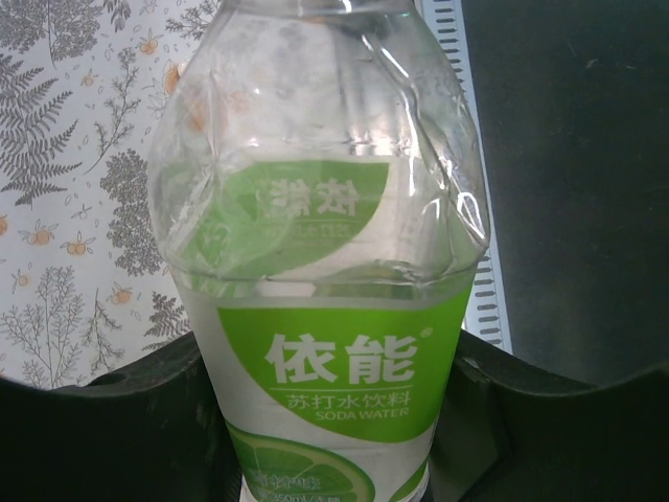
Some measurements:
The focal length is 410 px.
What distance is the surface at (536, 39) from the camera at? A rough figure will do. 16 inches
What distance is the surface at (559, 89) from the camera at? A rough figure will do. 16 inches
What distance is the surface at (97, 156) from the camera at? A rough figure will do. 15 inches
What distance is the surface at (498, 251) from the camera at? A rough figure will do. 15 inches
